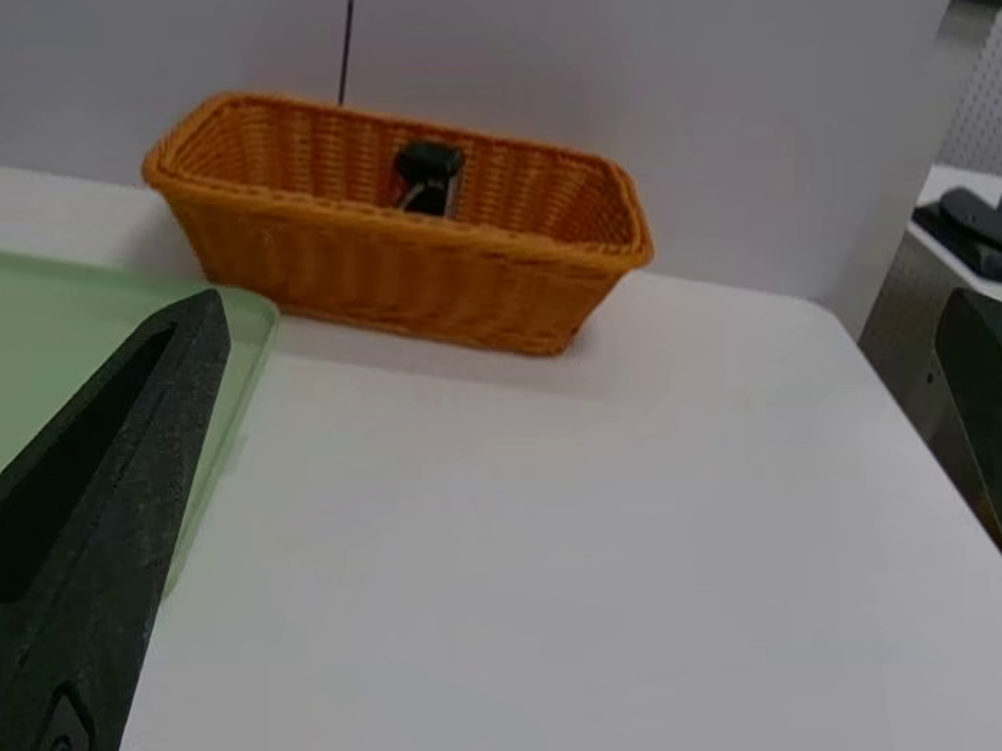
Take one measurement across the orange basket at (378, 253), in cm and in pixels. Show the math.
Real size: about 27.1 cm
Edge pixels: (142, 177), (635, 269)
Apparent size = sqrt((635 - 142)^2 + (269 - 177)^2) = 502 px
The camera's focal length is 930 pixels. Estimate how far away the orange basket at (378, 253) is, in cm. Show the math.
Distance from the camera = focal length * real size / apparent size = 930 * 27.1 / 502 = 50.2 cm
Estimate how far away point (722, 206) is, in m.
0.708
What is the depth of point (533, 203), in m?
0.673
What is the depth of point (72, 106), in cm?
66.9
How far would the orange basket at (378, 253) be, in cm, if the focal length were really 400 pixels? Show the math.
Distance from the camera = focal length * real size / apparent size = 400 * 27.1 / 502 = 21.6 cm
